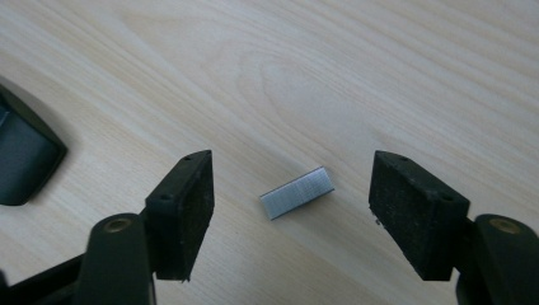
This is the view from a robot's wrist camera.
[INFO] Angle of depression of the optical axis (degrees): 82
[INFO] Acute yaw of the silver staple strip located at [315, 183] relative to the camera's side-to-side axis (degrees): 26
